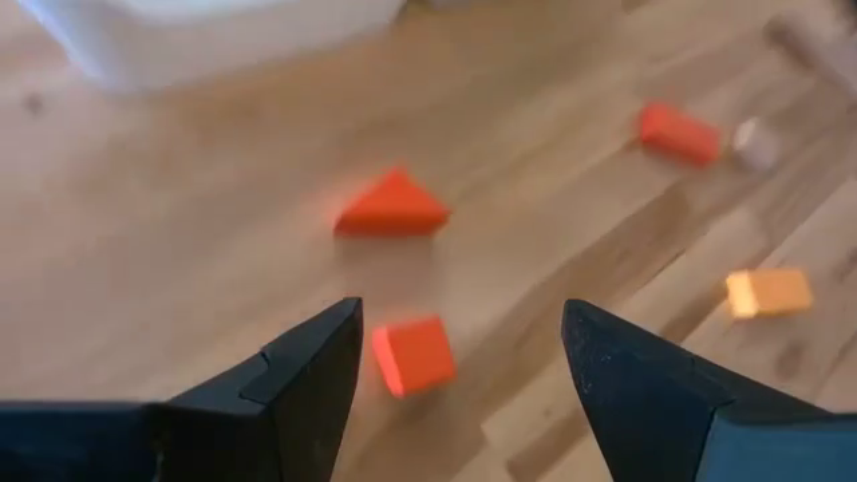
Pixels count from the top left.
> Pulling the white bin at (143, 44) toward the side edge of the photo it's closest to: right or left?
left
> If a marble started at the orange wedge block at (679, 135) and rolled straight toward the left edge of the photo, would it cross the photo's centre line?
yes
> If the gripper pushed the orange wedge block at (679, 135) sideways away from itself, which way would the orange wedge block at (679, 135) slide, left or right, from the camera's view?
right
